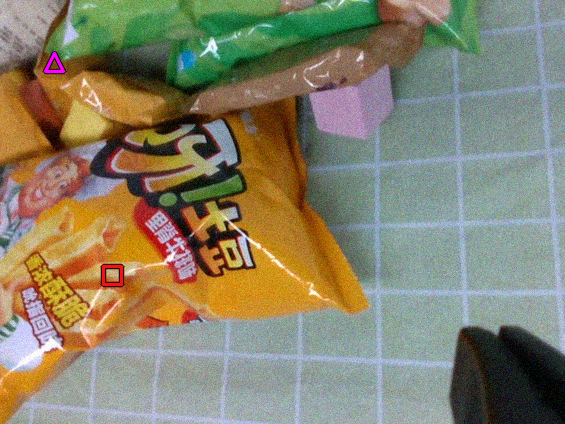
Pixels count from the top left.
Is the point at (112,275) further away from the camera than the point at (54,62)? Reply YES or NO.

NO

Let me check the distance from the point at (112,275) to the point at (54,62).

The distance is about 15.1 centimetres.

